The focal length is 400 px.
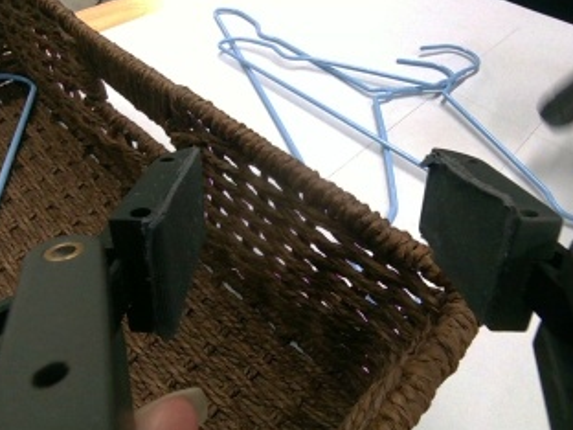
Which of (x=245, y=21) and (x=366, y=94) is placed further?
(x=245, y=21)

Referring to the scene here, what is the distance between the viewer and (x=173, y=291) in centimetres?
8.5

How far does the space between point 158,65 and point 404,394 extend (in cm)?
37.0

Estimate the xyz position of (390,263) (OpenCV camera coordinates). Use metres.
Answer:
(0.035, 0.016, 0.134)

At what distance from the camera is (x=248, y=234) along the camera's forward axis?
187 mm

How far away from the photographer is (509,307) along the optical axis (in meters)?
0.083

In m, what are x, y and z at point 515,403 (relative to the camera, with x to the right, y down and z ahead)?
(0.120, 0.098, 0.207)

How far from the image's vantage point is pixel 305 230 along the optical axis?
15.6 cm

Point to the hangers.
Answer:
[313,70]

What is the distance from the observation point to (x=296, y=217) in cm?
15.7

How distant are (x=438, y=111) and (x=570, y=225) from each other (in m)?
0.145

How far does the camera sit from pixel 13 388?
0.162 ft

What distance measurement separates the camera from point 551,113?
0.293 m

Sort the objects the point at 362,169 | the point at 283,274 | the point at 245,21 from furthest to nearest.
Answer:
the point at 245,21 → the point at 362,169 → the point at 283,274

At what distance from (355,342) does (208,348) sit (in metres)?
0.083

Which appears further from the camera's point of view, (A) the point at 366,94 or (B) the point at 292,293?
(A) the point at 366,94

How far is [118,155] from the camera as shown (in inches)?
10.01

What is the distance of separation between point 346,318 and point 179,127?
11.5 cm
